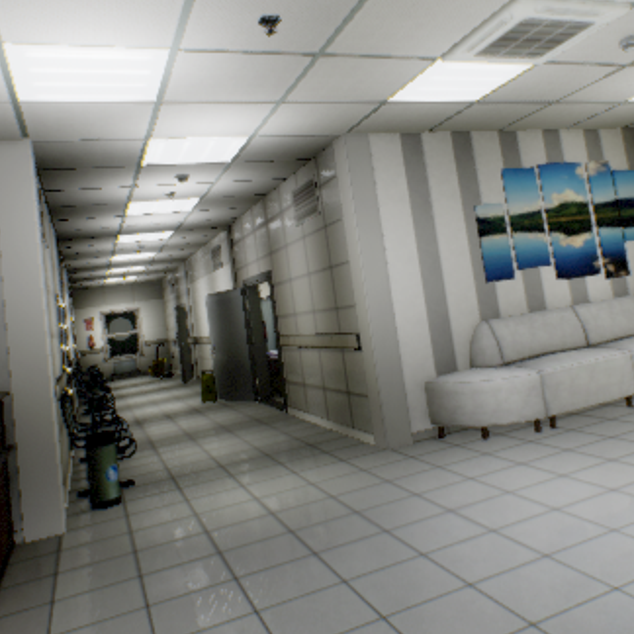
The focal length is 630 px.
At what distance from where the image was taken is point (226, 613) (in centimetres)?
358

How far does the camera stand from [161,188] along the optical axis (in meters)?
8.03

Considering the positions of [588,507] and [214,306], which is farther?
[214,306]

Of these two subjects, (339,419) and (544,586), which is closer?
(544,586)

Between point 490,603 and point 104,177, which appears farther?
point 104,177

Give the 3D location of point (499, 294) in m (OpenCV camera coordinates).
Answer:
(2.11, -0.29, 7.07)

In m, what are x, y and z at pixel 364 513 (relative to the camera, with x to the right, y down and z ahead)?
(0.37, 1.38, 4.75)

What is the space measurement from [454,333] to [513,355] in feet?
2.19

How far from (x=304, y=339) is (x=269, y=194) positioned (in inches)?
93.1

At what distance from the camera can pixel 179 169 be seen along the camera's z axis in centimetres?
712

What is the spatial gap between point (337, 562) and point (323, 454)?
278 centimetres

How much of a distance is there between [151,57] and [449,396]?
418cm

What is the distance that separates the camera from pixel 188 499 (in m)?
5.90

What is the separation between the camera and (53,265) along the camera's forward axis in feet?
28.9

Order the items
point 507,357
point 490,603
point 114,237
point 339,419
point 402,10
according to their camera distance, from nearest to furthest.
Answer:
point 490,603 < point 402,10 < point 507,357 < point 339,419 < point 114,237

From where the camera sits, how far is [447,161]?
6896mm

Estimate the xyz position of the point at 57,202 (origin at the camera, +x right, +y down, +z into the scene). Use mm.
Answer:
(-3268, -1506, 8087)

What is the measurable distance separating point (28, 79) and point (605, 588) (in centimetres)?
452

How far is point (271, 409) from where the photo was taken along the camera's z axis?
1041 centimetres

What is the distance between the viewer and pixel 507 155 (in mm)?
7178

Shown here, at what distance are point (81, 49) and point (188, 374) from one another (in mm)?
14531

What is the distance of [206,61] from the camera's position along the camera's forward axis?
4.18 meters

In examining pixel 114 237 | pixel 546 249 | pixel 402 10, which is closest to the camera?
pixel 402 10
